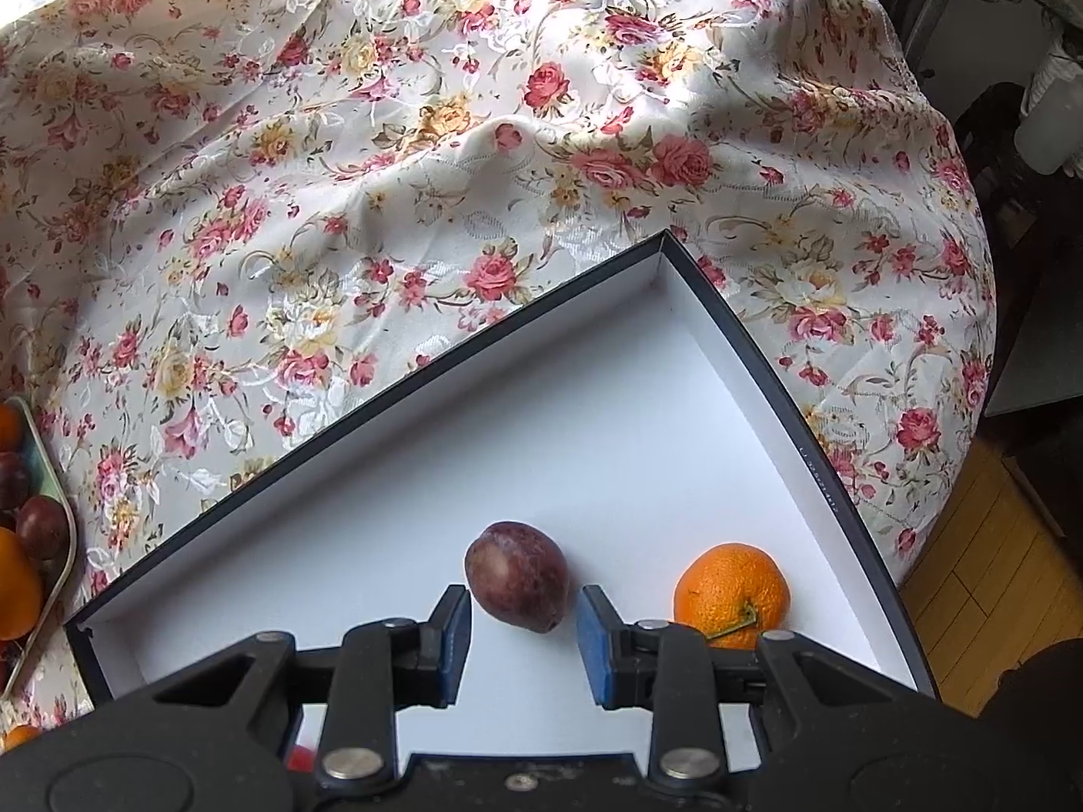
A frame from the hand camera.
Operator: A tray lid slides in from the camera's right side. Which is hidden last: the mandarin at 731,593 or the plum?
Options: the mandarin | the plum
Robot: the plum
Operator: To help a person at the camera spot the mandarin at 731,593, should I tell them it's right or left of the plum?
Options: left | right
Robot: right
